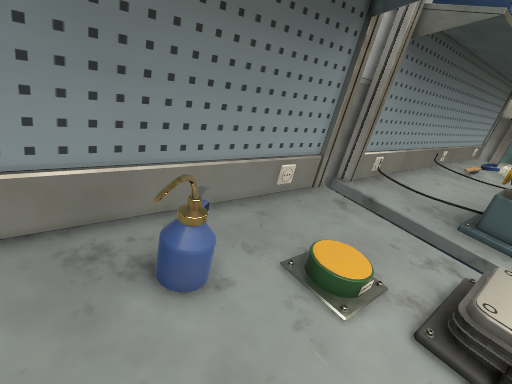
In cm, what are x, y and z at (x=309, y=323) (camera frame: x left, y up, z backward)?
(-7.4, -18.2, -41.6)

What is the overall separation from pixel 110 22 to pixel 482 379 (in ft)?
2.172

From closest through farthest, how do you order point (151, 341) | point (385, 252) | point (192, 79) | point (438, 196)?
1. point (151, 341)
2. point (192, 79)
3. point (385, 252)
4. point (438, 196)

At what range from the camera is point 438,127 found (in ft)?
4.550

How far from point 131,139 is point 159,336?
11.83 inches

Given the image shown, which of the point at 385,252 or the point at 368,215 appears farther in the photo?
the point at 368,215

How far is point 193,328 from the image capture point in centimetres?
36.6

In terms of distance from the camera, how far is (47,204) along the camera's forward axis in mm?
439

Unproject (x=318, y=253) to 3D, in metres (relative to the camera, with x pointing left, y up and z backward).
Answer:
(-0.104, -0.102, -0.500)

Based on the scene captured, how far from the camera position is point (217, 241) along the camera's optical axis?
1.768 feet

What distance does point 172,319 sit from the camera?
0.371 meters

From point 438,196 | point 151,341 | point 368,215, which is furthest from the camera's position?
point 438,196

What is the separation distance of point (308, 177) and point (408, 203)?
363 millimetres

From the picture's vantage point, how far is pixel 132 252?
462 mm

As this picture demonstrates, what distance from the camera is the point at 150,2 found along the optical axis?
414 millimetres

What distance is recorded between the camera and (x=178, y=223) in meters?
0.394

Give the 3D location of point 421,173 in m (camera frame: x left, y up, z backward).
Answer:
(-0.757, 0.085, -1.373)

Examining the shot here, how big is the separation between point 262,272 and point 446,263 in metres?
0.443

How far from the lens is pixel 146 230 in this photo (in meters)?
0.520

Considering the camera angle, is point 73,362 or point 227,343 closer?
point 73,362

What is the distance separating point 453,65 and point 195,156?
1.150 meters

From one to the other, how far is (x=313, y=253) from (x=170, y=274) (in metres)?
0.232

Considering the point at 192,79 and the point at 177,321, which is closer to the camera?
the point at 177,321
